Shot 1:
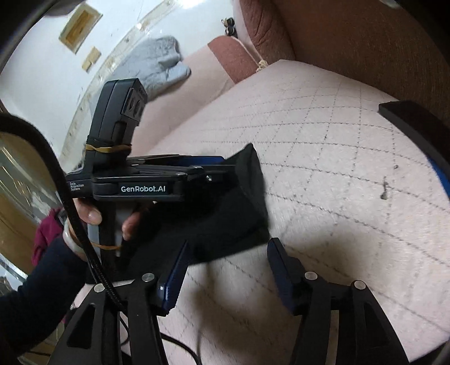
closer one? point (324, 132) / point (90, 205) Point (90, 205)
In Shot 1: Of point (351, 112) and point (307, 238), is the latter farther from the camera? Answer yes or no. No
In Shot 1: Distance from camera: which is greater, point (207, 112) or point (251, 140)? Point (207, 112)
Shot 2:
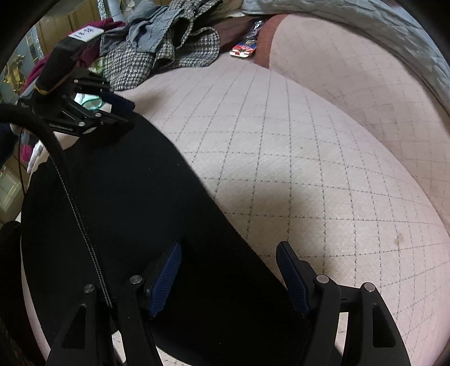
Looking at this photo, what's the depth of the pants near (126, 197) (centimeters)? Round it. 15 centimeters
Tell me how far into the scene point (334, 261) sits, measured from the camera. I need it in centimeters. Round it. 13 centimeters
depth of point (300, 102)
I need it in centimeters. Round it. 25 centimeters
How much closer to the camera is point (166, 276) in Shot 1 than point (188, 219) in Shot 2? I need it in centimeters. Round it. 7 centimeters
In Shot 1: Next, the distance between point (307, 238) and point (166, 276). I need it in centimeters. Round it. 10 centimeters
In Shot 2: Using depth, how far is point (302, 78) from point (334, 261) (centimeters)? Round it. 37 centimeters
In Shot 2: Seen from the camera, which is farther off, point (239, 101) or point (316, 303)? Point (239, 101)
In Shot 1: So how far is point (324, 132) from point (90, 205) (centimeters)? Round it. 26 centimeters
